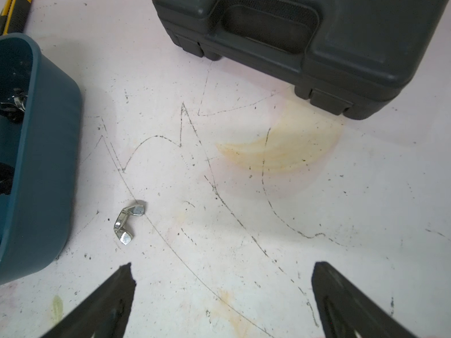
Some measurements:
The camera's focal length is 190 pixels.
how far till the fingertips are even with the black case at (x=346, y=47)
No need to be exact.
The black case at (x=346, y=47): 9 cm.
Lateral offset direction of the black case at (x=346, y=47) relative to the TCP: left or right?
Right, as far as I can tell.
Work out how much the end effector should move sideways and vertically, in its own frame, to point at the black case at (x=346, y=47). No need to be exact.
It's 8 cm right and 10 cm up.
